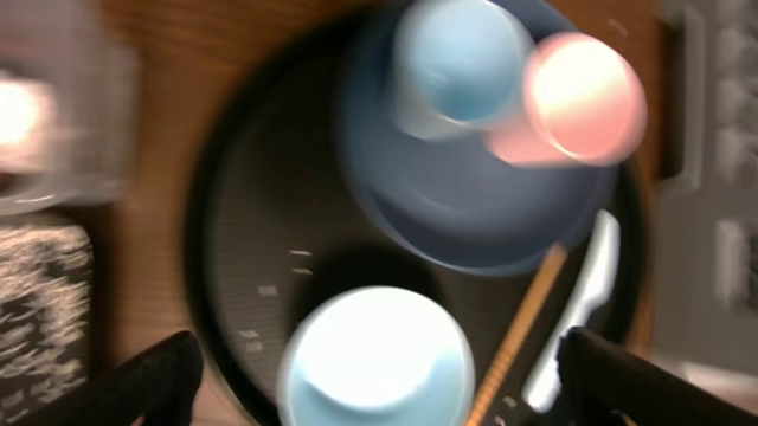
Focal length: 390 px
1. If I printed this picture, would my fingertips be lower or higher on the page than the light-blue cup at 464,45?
In the picture, the fingertips appear lower than the light-blue cup at 464,45.
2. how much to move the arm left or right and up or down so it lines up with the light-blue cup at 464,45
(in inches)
Needs 2.1 inches right and 2.4 inches up to point at the light-blue cup at 464,45.
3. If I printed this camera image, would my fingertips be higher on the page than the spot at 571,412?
Yes.
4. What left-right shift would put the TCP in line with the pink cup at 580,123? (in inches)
Maybe 4.8 inches right.
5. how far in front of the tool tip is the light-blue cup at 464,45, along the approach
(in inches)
7.7 inches along the approach axis.
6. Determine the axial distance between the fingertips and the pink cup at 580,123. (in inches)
6.4 inches along the approach axis.
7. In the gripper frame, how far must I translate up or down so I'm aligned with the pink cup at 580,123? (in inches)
Nudge it 0.8 inches up.
